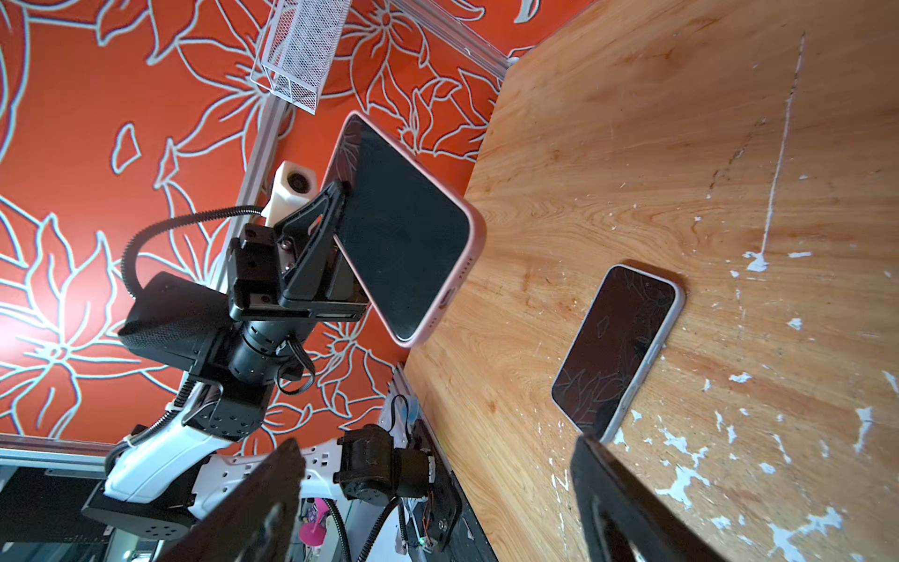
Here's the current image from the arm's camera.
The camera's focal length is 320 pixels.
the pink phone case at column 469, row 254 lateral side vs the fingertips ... right
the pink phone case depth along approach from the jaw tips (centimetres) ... 6
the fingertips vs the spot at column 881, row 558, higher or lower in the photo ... higher
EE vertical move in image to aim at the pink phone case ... up
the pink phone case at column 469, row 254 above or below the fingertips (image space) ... above
